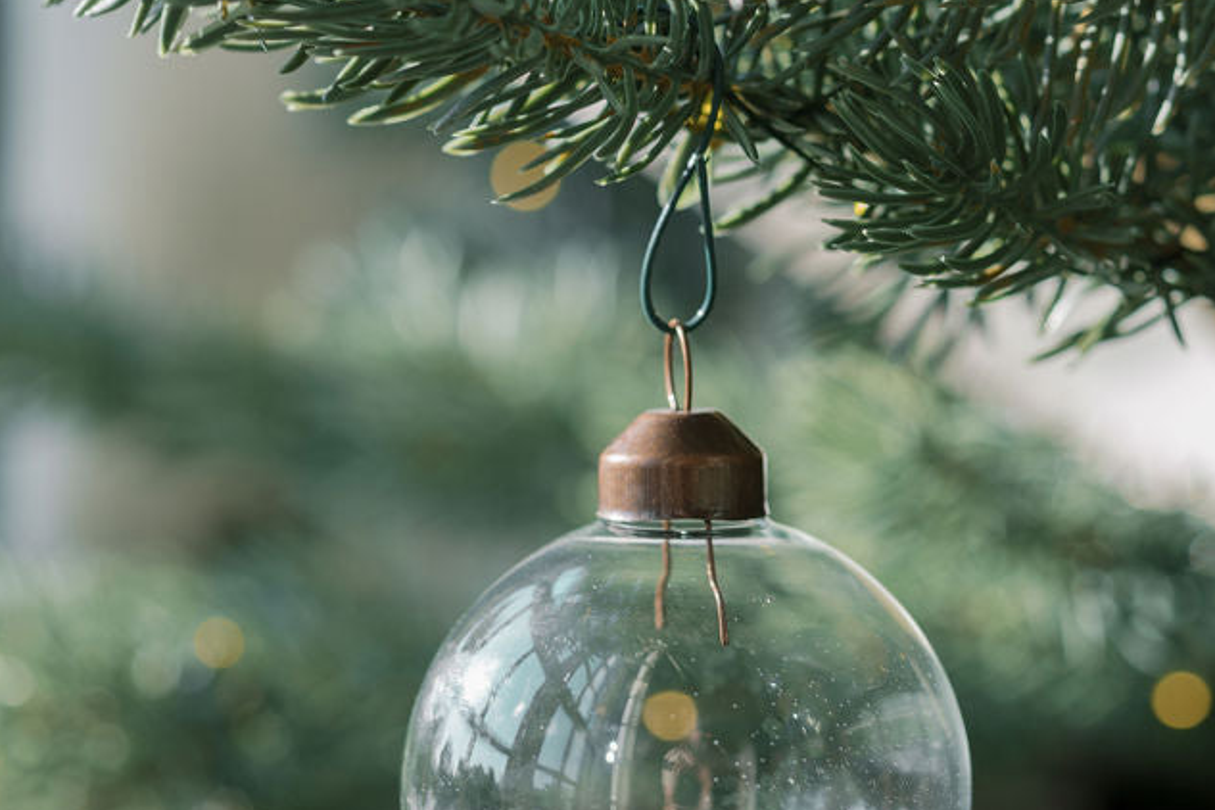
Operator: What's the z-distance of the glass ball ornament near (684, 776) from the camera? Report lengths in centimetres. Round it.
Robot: 32
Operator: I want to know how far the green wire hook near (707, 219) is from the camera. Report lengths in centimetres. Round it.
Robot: 34
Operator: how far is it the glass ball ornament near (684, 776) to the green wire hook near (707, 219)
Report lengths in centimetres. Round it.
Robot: 6
